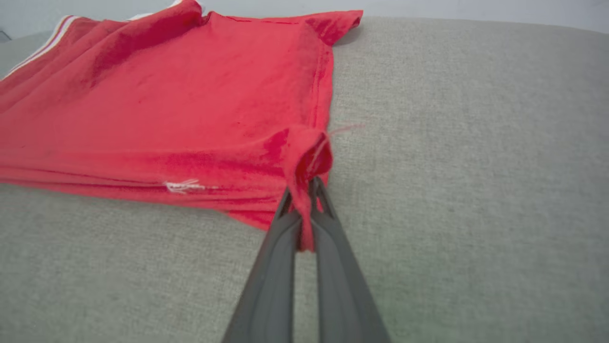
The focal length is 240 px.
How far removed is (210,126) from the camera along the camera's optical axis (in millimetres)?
180

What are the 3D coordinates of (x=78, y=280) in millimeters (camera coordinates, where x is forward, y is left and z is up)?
(131, 134, -67)

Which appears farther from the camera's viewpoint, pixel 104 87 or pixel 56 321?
pixel 104 87

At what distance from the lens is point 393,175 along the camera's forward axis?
150 millimetres

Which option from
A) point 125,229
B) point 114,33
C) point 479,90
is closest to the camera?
point 125,229

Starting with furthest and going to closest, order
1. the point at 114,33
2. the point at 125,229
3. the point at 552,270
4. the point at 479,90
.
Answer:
the point at 114,33 → the point at 479,90 → the point at 125,229 → the point at 552,270

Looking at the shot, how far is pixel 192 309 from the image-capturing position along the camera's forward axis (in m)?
0.120

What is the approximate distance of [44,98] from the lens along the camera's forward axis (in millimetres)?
218

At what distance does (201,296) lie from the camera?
122 mm

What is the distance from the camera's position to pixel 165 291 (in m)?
0.125

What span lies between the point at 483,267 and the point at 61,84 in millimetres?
383

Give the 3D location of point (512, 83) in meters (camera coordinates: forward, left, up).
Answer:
(0.191, -0.177, 0.072)

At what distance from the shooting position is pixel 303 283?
0.120m

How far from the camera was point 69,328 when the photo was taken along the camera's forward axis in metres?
0.119

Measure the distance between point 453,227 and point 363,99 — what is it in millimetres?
114

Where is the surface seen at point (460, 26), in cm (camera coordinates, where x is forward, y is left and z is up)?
(25.4, -17.6, 16.0)

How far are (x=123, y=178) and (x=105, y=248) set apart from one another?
46mm

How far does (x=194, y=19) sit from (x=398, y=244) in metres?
0.336

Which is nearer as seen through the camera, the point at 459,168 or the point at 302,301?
the point at 302,301

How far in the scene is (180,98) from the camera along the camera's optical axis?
20.6cm

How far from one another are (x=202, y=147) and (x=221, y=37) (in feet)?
0.556

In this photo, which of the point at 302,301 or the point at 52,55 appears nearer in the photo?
the point at 302,301
